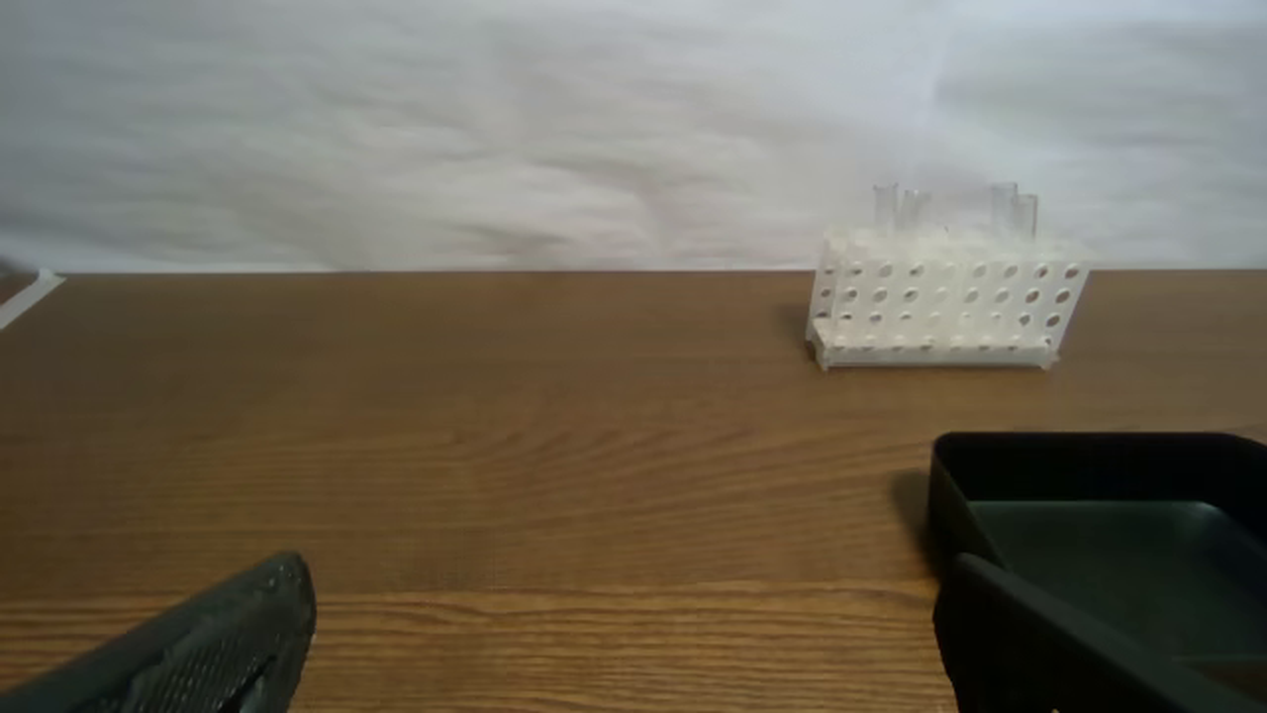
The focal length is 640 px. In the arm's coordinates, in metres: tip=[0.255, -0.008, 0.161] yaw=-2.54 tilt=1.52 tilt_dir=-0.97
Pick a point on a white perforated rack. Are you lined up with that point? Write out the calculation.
White perforated rack: at (935, 294)
Where the gripper would land if it went straight down: below the picture
Offset right in the picture: about 0.203 m
Offset up in the picture: about 0.369 m
Picture right, in the arm's axes = (cos(yaw), sin(yaw)) = (cos(-2.54), sin(-2.54)) = (-0.824, -0.566)
Picture up, in the arm's axes = (-sin(yaw), cos(yaw)) = (0.566, -0.824)
Move = offset right * picture right + offset up * picture up = 0.203 * (-0.824, -0.566) + 0.369 * (0.566, -0.824) = (0.042, -0.419) m
Target = tip + move = (0.255, -0.008) + (0.042, -0.419) = (0.297, -0.427) m
Length of the move = sqrt(0.042^2 + (-0.419)^2) = 0.421 m
Lined up (within 0.02 m)? 0.421 >= 0.02, so no
